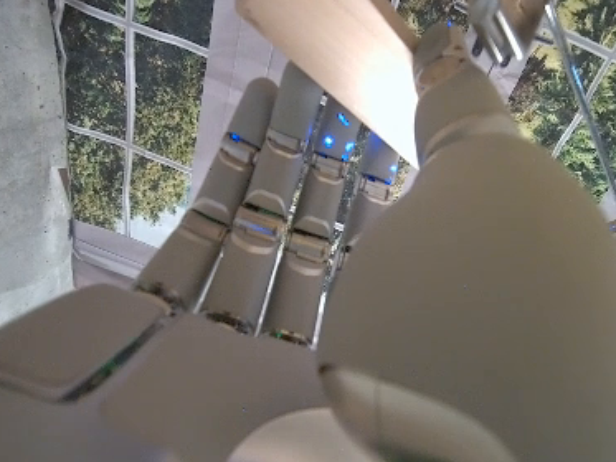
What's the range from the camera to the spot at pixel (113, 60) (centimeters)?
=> 67.0cm
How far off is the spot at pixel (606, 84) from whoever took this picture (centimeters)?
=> 55.3cm
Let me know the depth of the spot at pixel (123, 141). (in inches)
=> 29.1in
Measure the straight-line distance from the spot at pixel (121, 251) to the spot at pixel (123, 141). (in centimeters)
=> 24.8cm
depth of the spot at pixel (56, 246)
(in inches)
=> 35.7in
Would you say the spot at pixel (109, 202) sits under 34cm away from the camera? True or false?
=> false
